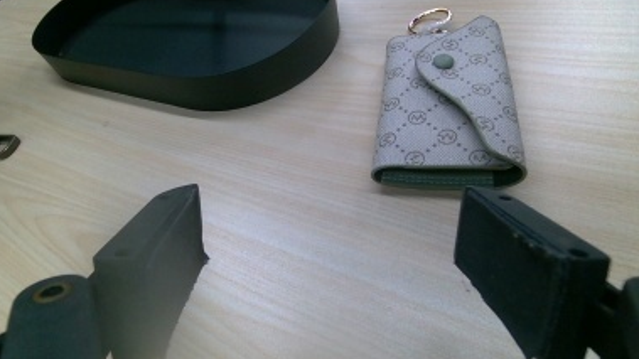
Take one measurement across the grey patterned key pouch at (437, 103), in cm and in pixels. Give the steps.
True span ≈ 6.0 cm
Edges: (384, 106), (513, 100)
Apparent span = sqrt((513 - 384)^2 + (106 - 100)^2) = 129 px
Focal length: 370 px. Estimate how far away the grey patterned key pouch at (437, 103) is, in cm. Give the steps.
Distance = focal length * true span / apparent span = 370 * 6.0 / 129 = 17.2 cm
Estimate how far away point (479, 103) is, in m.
0.168
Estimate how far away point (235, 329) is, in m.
0.160
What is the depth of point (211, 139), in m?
0.235
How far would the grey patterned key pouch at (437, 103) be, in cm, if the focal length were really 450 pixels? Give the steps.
Distance = focal length * true span / apparent span = 450 * 6.0 / 129 = 20.9 cm
